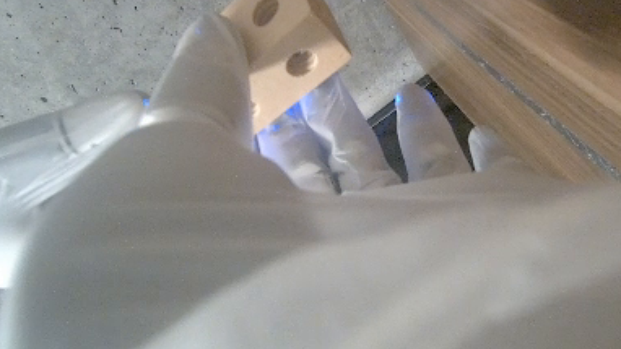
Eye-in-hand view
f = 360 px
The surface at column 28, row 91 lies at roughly 70 centimetres from the camera.
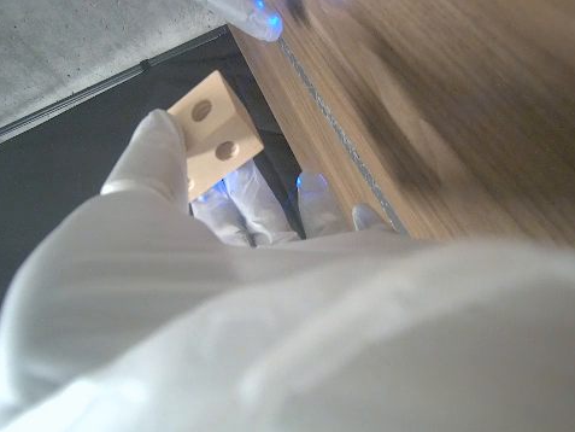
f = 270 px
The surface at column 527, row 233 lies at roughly 12 centimetres from the camera.
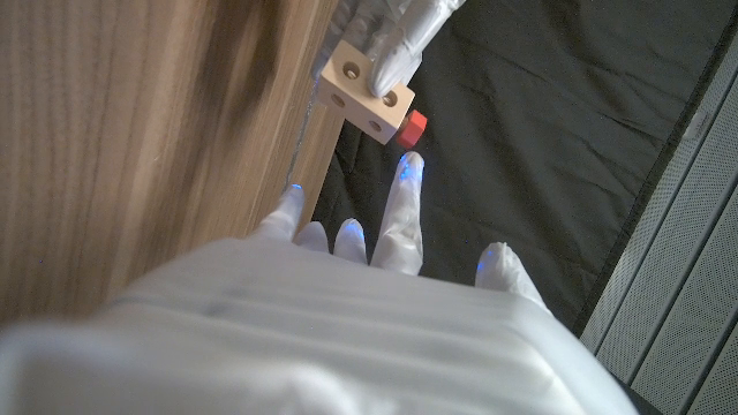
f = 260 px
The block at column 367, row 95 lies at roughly 18 centimetres from the camera.
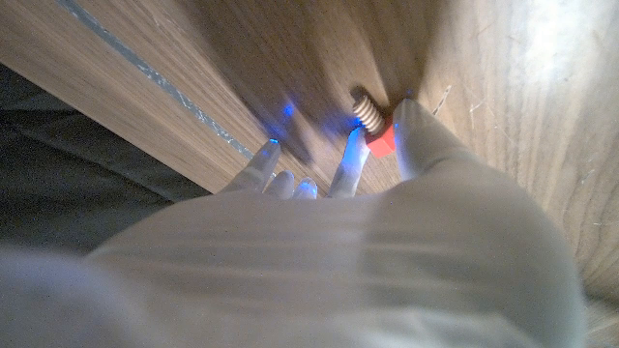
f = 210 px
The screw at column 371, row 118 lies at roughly 13 centimetres from the camera.
